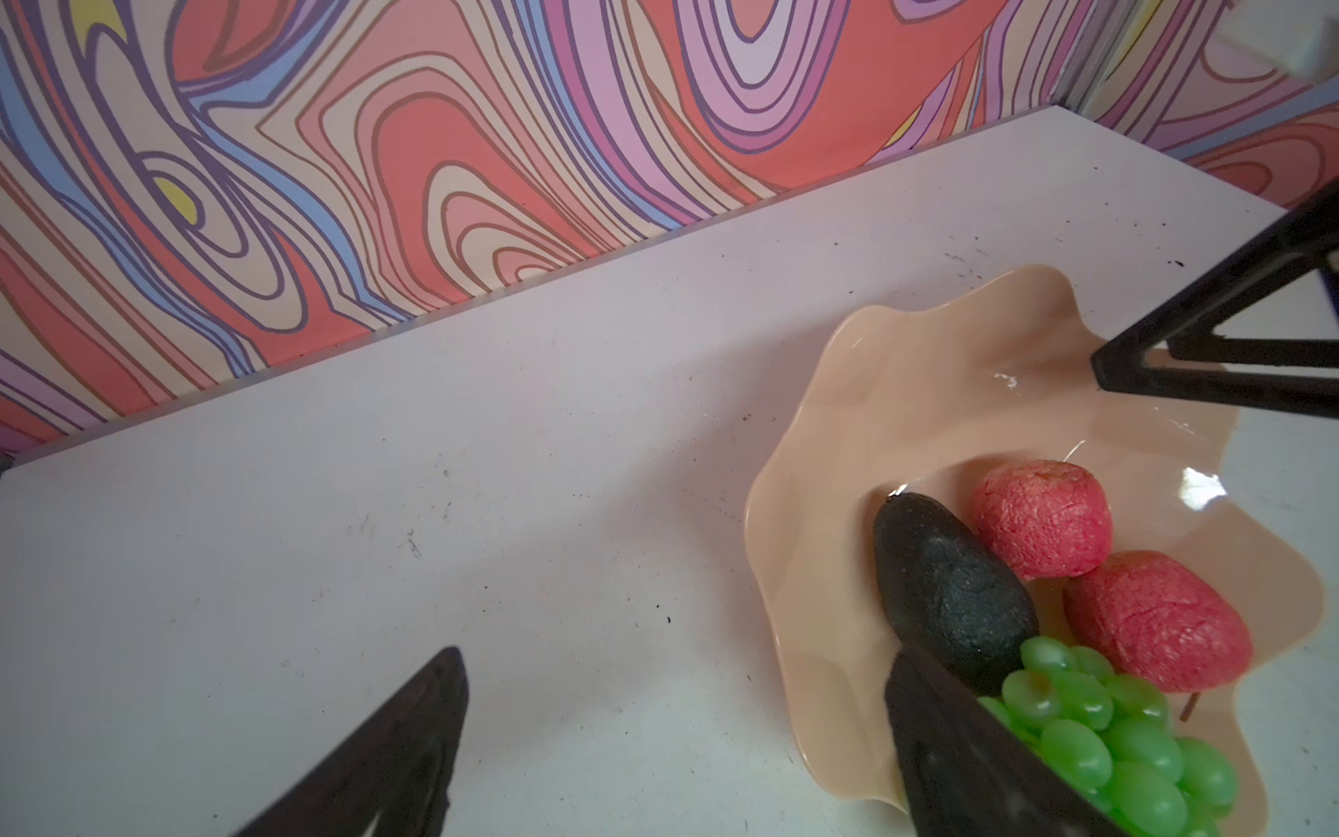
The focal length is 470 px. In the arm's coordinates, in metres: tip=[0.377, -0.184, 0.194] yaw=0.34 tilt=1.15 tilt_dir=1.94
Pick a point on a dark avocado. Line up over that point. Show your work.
Dark avocado: pixel (959, 612)
Spot straight below the gripper: (692, 764)
Error right in the image ≈ 0.126 m
Error up in the image ≈ 0.048 m
Image right, in the arm's axes = (cos(yaw), sin(yaw)) = (cos(0.34), sin(0.34)) = (0.943, 0.333)
Image up, in the arm's axes = (-sin(yaw), cos(yaw)) = (-0.333, 0.943)
Move = error right * image right + error up * image up = 0.126 * (0.943, 0.333) + 0.048 * (-0.333, 0.943) = (0.103, 0.087) m
New position = tip + move = (0.377, -0.184) + (0.103, 0.087) = (0.480, -0.097) m
Distance to move = sqrt(0.103^2 + 0.087^2) = 0.135 m
Already lined up (within 0.02 m)? 0.135 >= 0.02, so no
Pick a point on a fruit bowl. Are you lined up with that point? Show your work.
Fruit bowl: pixel (950, 390)
Spot straight below the gripper: (692, 764)
Error right in the image ≈ 0.154 m
Error up in the image ≈ 0.154 m
Image right, in the arm's axes = (cos(yaw), sin(yaw)) = (cos(0.34), sin(0.34)) = (0.943, 0.333)
Image up, in the arm's axes = (-sin(yaw), cos(yaw)) = (-0.333, 0.943)
Move = error right * image right + error up * image up = 0.154 * (0.943, 0.333) + 0.154 * (-0.333, 0.943) = (0.094, 0.197) m
New position = tip + move = (0.377, -0.184) + (0.094, 0.197) = (0.471, 0.013) m
Distance to move = sqrt(0.094^2 + 0.197^2) = 0.218 m
Lined up (within 0.02 m)? 0.218 >= 0.02, so no
